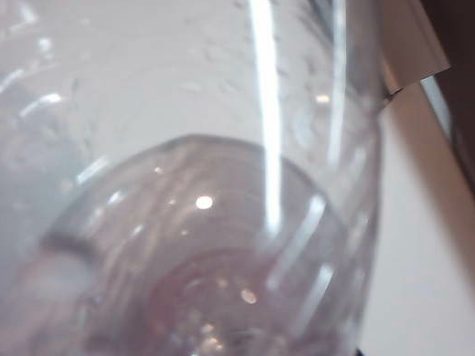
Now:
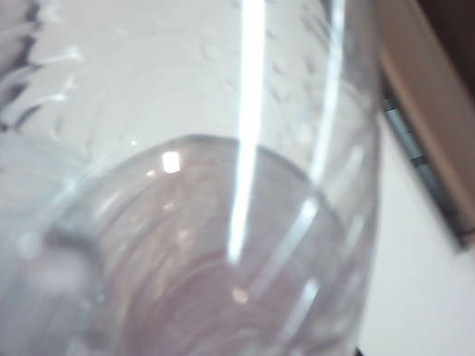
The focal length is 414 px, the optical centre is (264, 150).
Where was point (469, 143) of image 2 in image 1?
[394, 6]
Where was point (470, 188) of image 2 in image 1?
[394, 55]
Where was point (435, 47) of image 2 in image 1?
out of view
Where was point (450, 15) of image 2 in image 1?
out of view
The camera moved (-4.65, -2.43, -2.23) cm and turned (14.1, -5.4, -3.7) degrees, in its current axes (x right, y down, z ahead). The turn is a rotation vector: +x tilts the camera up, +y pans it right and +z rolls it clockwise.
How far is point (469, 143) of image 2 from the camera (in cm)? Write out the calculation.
Match in image 1: (394, 6)
Lens distortion: small
With the camera's turn undone = (394, 6) rotated by (-14.1, 5.4, 3.7) degrees = (436, 120)
Disparity in x = 436 - 469 = -33 px
Pixels from centre = 436 - 264 = 172 px
Depth = (focal length * move right - pixels from centre * move ahead) / disparity = (414 * (-4.65) - 172 * (-2.23)) / (-33) = (-1925.1 - (-383.56)) / (-33) = -1541.54 / (-33) = 46.7 cm
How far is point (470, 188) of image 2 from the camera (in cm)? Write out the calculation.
Match in image 1: (394, 55)
Lens distortion: small
With the camera's turn undone = (394, 55) rotated by (-14.1, 5.4, 3.7) degrees = (438, 167)
Disparity in x = 438 - 470 = -32 px
Pixels from centre = 438 - 264 = 174 px
Depth = (focal length * move right - pixels from centre * move ahead) / disparity = (414 * (-4.65) - 174 * (-2.23)) / (-32) = (-1925.1 - (-388.02)) / (-32) = -1537.08 / (-32) = 48.0 cm
